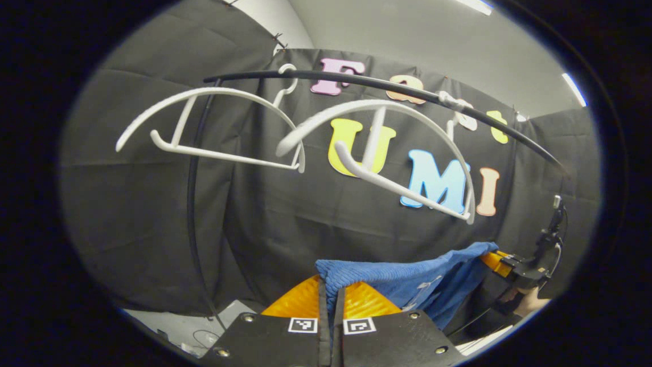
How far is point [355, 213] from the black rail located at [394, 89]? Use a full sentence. A straight line from point [355, 213] to the black rail located at [394, 89] would be 70.7 centimetres long.
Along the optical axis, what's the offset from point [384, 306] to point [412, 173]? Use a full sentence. From the viewpoint, point [412, 173] is farther than point [384, 306] by approximately 75.9 centimetres.
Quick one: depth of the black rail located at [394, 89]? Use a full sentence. The estimated depth of the black rail located at [394, 89] from the camera is 22.1 centimetres.
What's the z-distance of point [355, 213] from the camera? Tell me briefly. The depth of point [355, 213] is 84.9 centimetres.
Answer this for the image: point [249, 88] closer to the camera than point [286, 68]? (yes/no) No.
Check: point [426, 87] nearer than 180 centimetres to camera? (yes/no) Yes.
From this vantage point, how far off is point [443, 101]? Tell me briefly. Point [443, 101] appears at a camera distance of 19.8 centimetres.
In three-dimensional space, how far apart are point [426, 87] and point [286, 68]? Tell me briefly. Point [426, 87] and point [286, 68] sit about 103.3 centimetres from each other.
